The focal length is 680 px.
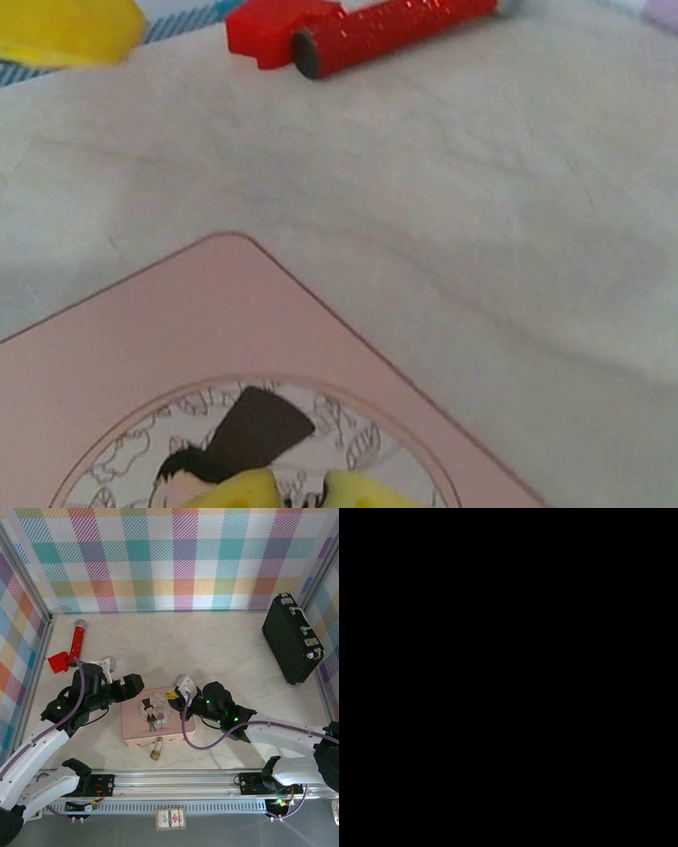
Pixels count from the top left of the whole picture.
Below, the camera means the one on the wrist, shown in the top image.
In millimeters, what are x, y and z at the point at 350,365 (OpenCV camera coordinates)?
(3, 37, 228)

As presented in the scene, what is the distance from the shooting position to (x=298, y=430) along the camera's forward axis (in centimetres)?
20.9

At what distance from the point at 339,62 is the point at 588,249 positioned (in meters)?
0.242

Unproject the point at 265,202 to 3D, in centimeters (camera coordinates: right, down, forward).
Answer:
(-4.7, -3.2, 42.6)

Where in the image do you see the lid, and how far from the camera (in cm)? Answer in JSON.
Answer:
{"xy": [90, 396], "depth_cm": 21.7}

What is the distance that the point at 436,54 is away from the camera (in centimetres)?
56.5

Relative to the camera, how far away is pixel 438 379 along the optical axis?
1.078ft

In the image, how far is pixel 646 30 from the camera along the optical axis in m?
0.595

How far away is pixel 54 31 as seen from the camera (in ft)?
0.549

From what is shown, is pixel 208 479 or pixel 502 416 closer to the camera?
pixel 208 479

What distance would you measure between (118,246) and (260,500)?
33.7cm

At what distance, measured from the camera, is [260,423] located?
0.211 metres

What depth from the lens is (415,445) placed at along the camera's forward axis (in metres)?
0.207

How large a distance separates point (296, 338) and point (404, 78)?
349mm

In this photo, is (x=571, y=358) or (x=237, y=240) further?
(x=571, y=358)

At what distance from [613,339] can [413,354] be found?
0.100 meters

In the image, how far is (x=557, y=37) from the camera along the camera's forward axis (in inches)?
23.08

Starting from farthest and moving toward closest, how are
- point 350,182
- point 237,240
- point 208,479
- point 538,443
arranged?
point 350,182, point 538,443, point 237,240, point 208,479
